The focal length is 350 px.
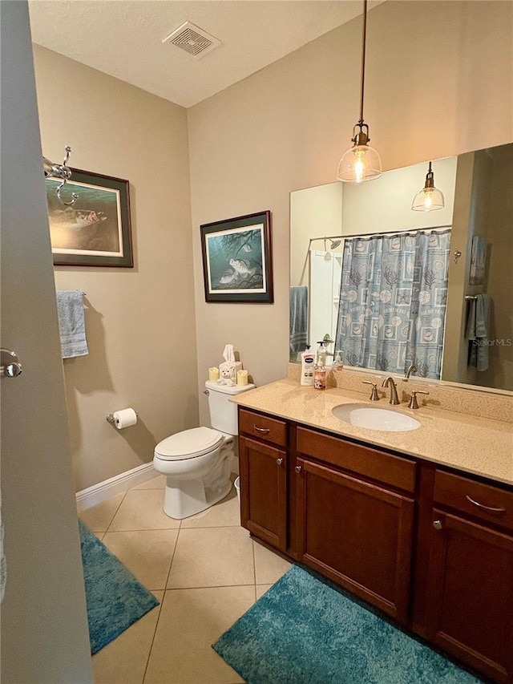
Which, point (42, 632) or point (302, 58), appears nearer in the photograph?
point (42, 632)

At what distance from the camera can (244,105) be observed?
2.23 meters

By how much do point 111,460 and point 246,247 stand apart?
1737mm

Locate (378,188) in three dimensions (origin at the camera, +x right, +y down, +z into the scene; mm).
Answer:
(610, -764, 1742)

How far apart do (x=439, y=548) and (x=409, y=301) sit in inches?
41.7

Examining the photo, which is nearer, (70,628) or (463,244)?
(70,628)

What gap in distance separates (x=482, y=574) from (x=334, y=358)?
114 cm

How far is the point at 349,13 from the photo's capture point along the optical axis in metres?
1.70

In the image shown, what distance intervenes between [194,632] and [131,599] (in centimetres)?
35

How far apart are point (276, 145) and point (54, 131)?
1.28 m

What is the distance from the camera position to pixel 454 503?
118 cm

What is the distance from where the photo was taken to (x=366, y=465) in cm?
138

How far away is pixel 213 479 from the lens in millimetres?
2336

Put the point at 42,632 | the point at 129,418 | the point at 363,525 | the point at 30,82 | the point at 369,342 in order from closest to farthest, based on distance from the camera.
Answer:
the point at 30,82
the point at 42,632
the point at 363,525
the point at 369,342
the point at 129,418

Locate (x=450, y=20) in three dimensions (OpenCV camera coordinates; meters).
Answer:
(0.82, -1.37, 1.49)

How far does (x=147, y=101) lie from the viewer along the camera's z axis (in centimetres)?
235

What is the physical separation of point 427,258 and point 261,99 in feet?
4.69

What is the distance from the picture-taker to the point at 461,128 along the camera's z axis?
1.51 meters

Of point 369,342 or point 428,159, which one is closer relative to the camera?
point 428,159

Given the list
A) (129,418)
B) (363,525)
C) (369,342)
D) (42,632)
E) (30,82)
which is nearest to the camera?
(30,82)

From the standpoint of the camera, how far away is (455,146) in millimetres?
1528

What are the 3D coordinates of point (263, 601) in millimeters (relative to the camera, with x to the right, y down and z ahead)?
(31, 1176, 1580)

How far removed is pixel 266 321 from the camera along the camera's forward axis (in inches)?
92.4
